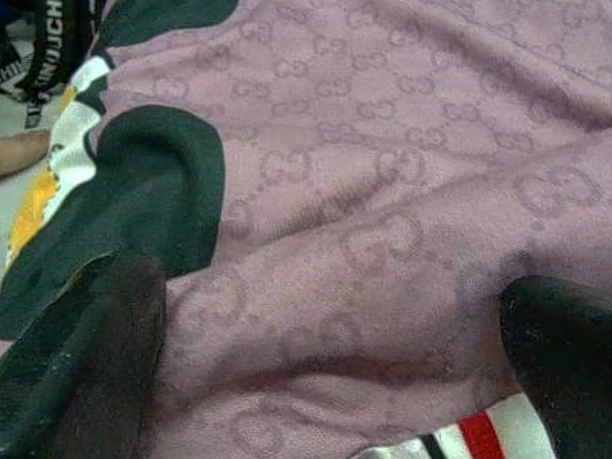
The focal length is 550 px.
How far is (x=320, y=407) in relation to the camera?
4.14 inches

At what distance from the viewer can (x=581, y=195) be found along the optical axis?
0.108m

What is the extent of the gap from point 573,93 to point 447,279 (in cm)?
14.0

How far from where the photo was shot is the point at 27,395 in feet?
0.196

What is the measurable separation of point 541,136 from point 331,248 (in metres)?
0.124

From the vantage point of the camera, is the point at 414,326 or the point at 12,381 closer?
the point at 12,381

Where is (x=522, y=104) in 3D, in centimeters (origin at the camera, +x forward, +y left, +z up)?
(20.5, -8.0, 4.6)

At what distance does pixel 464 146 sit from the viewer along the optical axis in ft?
0.619

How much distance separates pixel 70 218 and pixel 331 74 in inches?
4.52

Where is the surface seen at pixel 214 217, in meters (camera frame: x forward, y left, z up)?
(0.146, 0.025, 0.003)

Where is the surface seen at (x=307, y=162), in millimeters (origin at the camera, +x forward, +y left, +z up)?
(153, 0, 19)

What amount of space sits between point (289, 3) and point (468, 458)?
8.67 inches

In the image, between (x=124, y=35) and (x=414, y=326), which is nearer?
(x=414, y=326)

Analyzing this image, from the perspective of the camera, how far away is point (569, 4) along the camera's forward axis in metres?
0.247

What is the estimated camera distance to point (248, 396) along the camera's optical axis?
0.103 meters

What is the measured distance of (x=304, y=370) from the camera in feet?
0.342

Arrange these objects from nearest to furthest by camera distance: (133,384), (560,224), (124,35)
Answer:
(133,384) < (560,224) < (124,35)

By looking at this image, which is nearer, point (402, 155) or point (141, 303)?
point (141, 303)

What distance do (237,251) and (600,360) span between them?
92 mm

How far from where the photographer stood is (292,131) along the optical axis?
17.8cm

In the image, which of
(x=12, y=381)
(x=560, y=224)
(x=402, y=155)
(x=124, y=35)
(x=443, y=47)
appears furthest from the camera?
(x=124, y=35)

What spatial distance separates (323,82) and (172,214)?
0.093m

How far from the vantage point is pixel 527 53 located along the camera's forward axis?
0.223 metres
